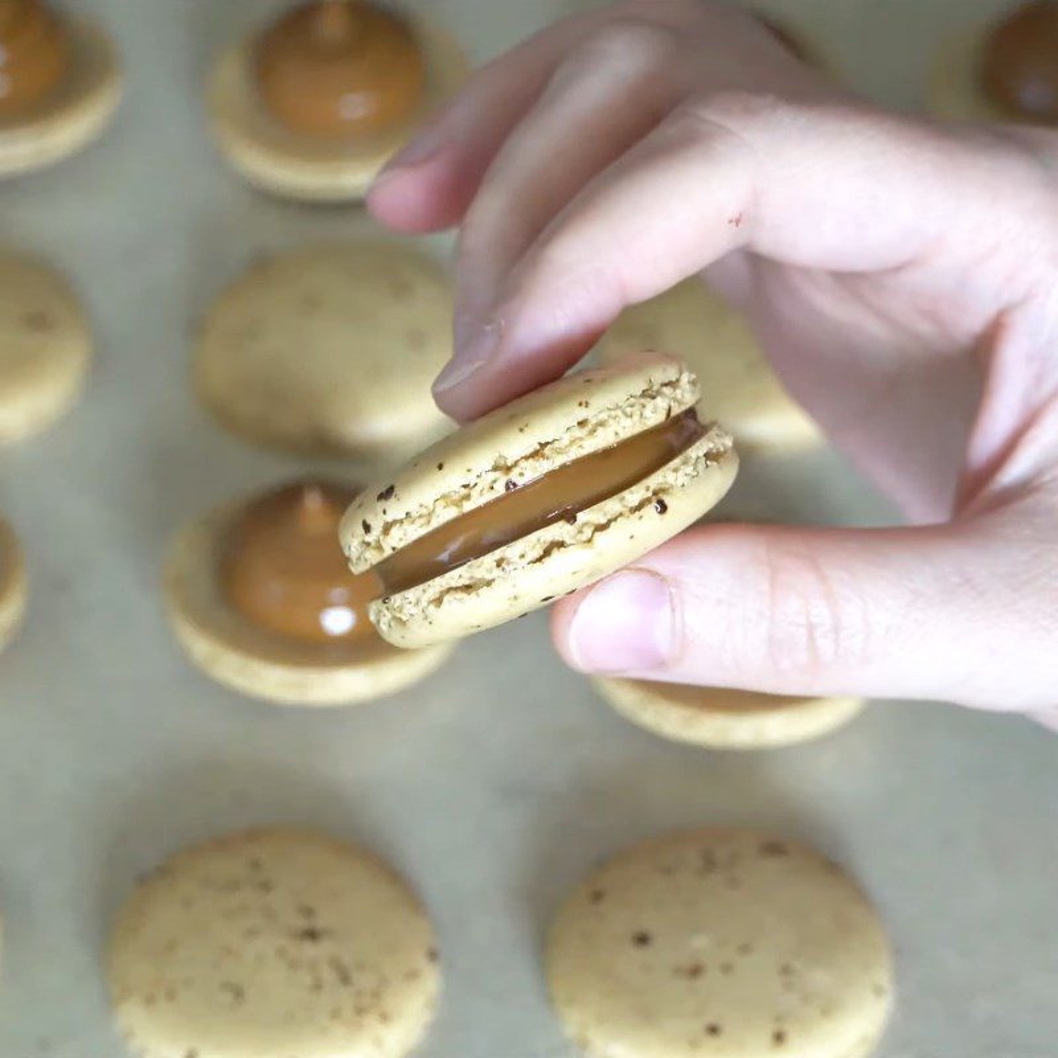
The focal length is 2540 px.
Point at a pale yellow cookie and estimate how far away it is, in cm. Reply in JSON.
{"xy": [725, 714], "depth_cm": 38.9}
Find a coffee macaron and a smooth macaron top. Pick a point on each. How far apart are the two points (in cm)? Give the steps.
Coffee macaron: pixel (536, 500), depth ≈ 29.7 cm
Smooth macaron top: pixel (517, 451), depth ≈ 29.4 cm
Gap in the image plane ≈ 0.6 cm
Depth gap = 29.7 - 29.4 = 0.3 cm
Straight-line distance = √(gap in the image plane² + depth gap²) = √(0.6² + 0.3²) = 0.7 cm
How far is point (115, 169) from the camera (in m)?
0.482
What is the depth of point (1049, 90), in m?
0.484
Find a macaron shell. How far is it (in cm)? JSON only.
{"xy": [561, 552], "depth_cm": 29.2}
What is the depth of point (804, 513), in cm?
42.9
